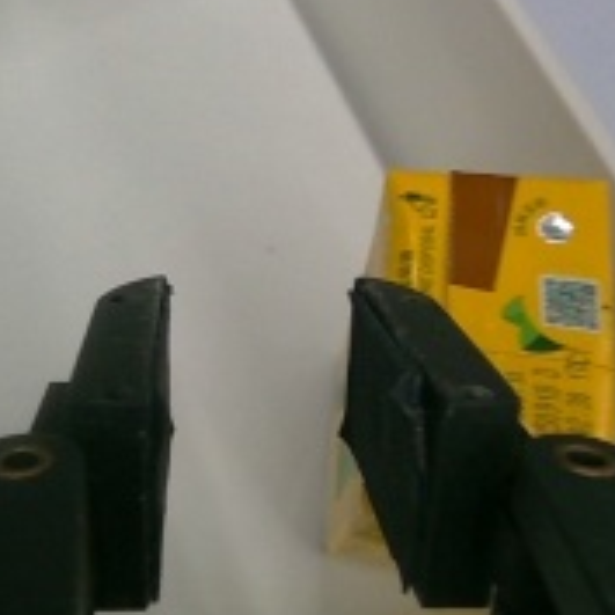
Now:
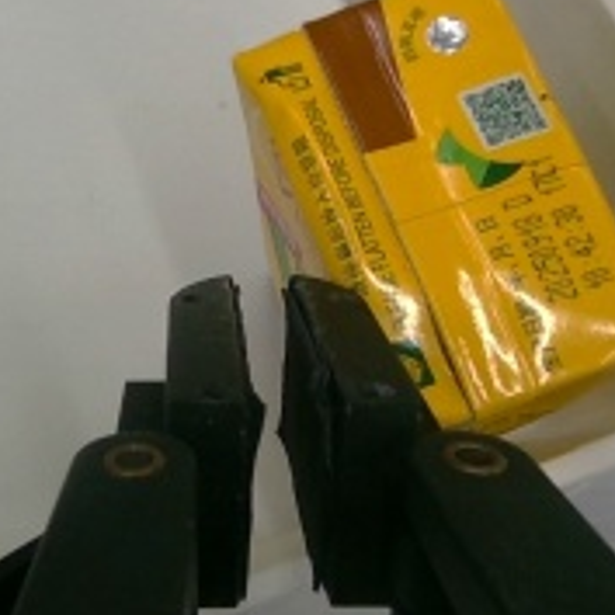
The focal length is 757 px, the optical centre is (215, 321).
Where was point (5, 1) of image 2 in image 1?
[68, 143]
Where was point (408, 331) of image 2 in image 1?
moved
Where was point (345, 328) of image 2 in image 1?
on the gripper
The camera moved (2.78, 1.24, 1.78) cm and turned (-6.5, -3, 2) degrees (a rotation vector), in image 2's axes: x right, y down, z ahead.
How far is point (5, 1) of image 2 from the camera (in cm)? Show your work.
Match in image 1: (68, 143)
Lens distortion: small
With the camera's turn undone = (68, 143) rotated by (6.5, 3, -2) degrees = (97, 56)
Disparity in x = 97 - 5 = 92 px
Pixels from centre = 97 - 215 = -118 px
Depth = (focal length * move right - pixels from centre * move ahead) / disparity = (757 * 2.78 - (-118) * 1.78) / 92 = (2104.46 - (-210.04)) / 92 = 2314.5 / 92 = 25.2 cm
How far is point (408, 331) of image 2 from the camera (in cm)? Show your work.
Match in image 1: it moved, so can't triangulate
Estimated depth: about 9.2 cm
